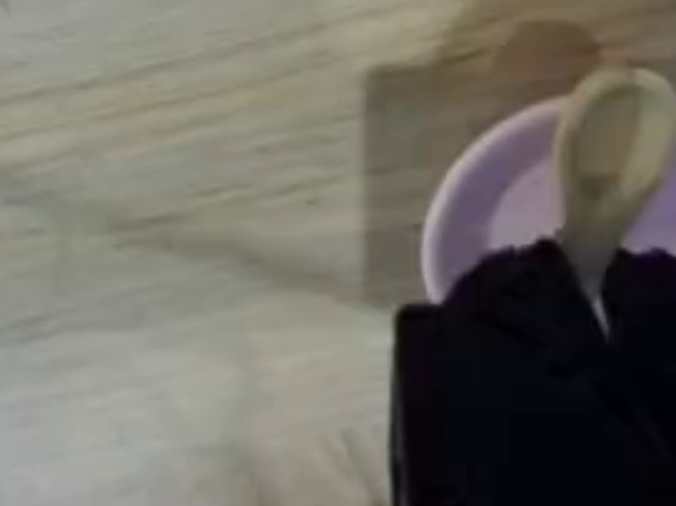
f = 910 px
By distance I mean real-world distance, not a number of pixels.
Q: how far the spot at pixel <622, 108> from the spot at pixel <325, 41>
A: 6.7 cm
Q: How far from the camera would you say the spot at pixel <520, 128> is?
A: 19.7 cm, roughly.
Q: What is the distance between the camera and the spot at pixel <338, 262>?
A: Somewhere near 22.9 cm.
Q: Guess how far the spot at pixel <300, 200> is from the lens.
A: Around 22.0 cm.
Q: So how far away from us is the spot at pixel <16, 474> in this picture?
A: It's roughly 26.7 cm from the lens.
Q: From the camera, how far is the spot at pixel <542, 16>?
A: I'd say 19.6 cm.
Q: The spot at pixel <325, 41> is how far from the camera?
A: It's 20.0 cm away.
Q: Depth to the spot at pixel <622, 108>, please.
A: Roughly 19.6 cm.
